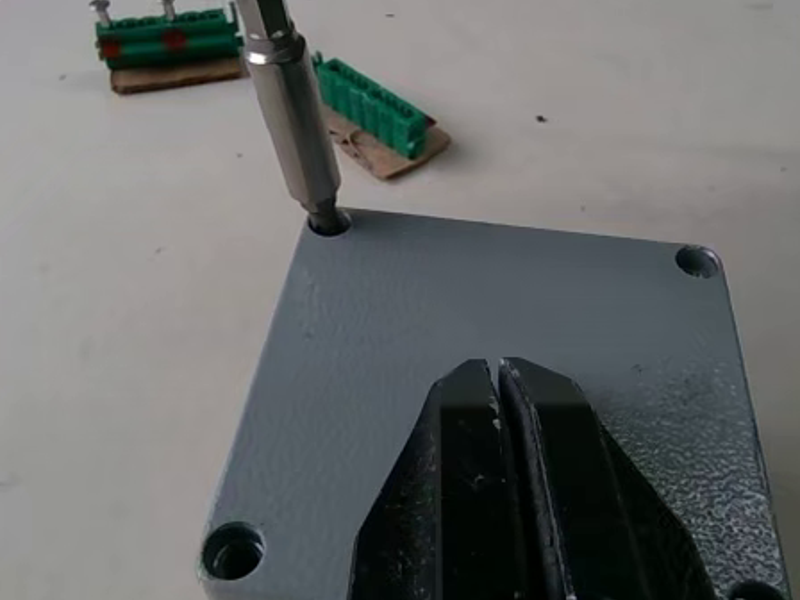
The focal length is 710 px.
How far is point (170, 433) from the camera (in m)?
0.16
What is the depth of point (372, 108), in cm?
22.2
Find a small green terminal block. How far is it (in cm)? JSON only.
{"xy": [399, 124], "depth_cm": 21.7}
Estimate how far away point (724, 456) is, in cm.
10.2
